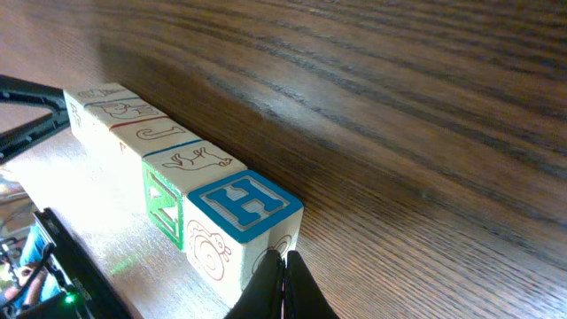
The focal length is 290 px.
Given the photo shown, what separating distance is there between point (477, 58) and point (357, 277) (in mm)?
80

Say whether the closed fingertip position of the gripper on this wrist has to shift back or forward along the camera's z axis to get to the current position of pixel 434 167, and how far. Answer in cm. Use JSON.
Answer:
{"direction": "back", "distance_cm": 1.7}

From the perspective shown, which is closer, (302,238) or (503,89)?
(503,89)

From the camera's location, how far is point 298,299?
0.201 feet

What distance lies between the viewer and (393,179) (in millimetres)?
86

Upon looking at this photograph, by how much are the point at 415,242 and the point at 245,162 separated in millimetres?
73

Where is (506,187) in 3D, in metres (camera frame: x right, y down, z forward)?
(0.054, 0.007, 0.069)

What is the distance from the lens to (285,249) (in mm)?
103

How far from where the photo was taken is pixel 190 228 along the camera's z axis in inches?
3.87

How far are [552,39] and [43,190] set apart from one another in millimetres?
589

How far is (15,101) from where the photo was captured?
0.153 metres

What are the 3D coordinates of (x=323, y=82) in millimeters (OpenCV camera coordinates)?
(14, -24, 92)

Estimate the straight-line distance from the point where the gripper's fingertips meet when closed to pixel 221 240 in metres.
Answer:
0.022

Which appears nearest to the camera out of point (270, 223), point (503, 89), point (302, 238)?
point (503, 89)

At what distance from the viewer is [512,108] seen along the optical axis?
0.064 metres

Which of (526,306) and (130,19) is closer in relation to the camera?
(526,306)

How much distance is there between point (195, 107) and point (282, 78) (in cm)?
5.6

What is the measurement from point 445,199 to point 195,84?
4.36 inches

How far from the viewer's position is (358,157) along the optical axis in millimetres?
91

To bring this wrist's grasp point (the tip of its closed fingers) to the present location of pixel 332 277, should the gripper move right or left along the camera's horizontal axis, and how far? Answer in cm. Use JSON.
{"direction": "right", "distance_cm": 2.1}

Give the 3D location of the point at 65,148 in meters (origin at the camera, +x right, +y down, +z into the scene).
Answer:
(-0.232, -0.011, 0.306)

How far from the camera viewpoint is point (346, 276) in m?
0.109

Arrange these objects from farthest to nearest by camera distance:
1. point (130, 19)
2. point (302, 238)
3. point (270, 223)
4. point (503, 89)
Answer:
point (130, 19)
point (302, 238)
point (270, 223)
point (503, 89)

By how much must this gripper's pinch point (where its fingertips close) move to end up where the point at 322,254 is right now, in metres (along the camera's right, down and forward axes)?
(0.017, 0.003, 0.019)

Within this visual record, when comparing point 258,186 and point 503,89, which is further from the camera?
point 258,186

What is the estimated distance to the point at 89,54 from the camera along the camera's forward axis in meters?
0.197

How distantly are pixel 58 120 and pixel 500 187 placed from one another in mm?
213
